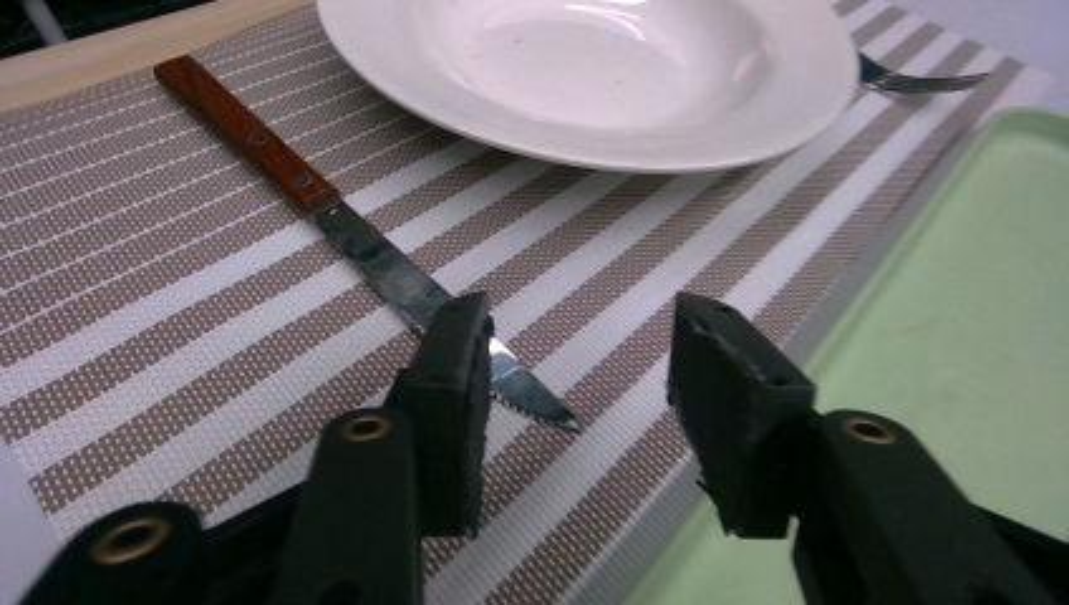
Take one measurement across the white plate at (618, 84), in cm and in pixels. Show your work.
Actual size ≈ 16.7 cm
Opposite edges: (376, 85), (853, 85)
Apparent size = 853 - 376 = 477 px
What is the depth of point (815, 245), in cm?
19.8
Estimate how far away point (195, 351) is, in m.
0.15
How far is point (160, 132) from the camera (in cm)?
19.5
